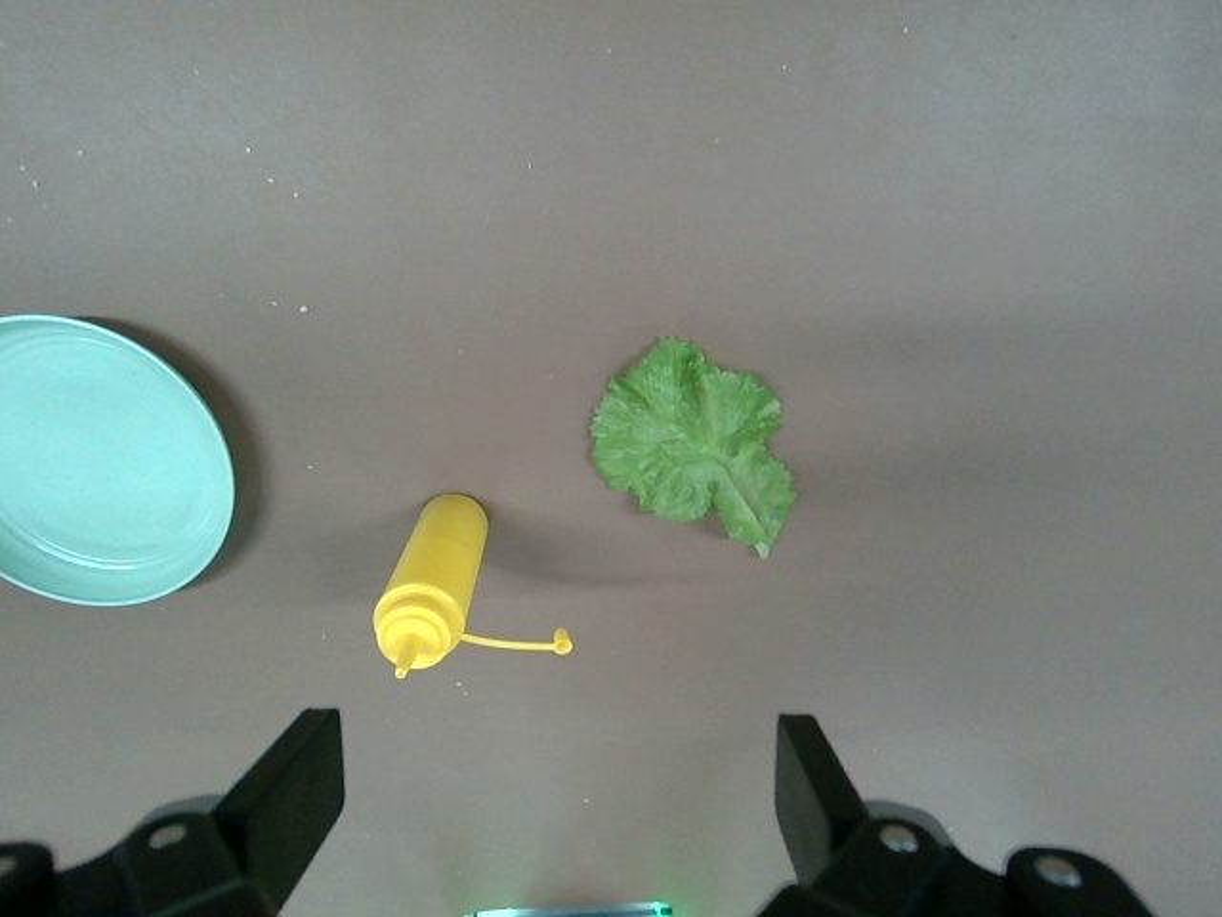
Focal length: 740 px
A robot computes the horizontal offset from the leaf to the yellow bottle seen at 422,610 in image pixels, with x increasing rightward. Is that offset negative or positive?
negative
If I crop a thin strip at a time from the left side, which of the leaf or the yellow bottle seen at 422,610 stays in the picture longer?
the leaf
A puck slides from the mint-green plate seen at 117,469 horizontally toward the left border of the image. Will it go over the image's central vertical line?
no
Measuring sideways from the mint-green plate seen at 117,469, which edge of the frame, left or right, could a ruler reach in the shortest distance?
left
